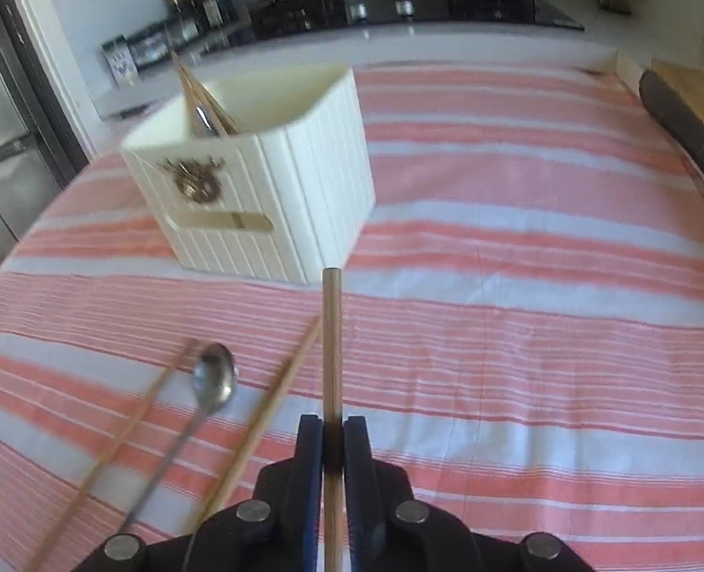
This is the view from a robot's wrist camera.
### How much distance lies between the utensil holder at pixel (268, 196) and the counter at pixel (545, 362), point to point? No need to be exact. Answer in a sentence.
As the crow flies, the utensil holder at pixel (268, 196) to the counter at pixel (545, 362) is 199 mm.

### Check if the utensil holder at pixel (268, 196) is closer to camera than pixel (244, 323). Answer yes or no.
yes

### Which object lies further away from the lens, pixel (41, 112) or the spoon at pixel (213, 383)? Answer in a sentence.
Of pixel (41, 112) and the spoon at pixel (213, 383), the one sitting further away is pixel (41, 112).

### Give me the range from the camera to the counter at pixel (545, 362). No need to be exact. Answer in a sentence.
The counter at pixel (545, 362) is at a depth of 238 mm.

### In terms of depth, which comes first from the camera: pixel (694, 273) or pixel (405, 435)? Answer in a sentence.
The nearer to the camera, of pixel (694, 273) and pixel (405, 435), is pixel (405, 435).

### How far does pixel (515, 435) lie from the point of view of this shot? No need to be exact. Tell me briefly.
Pixel (515, 435) is at a depth of 210 mm.

